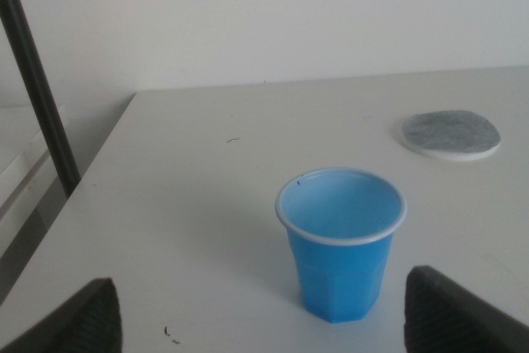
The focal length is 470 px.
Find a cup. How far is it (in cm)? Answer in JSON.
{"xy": [340, 207], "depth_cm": 30.2}
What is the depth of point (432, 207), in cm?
37.6
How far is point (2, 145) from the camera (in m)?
0.536
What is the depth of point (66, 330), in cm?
8.9
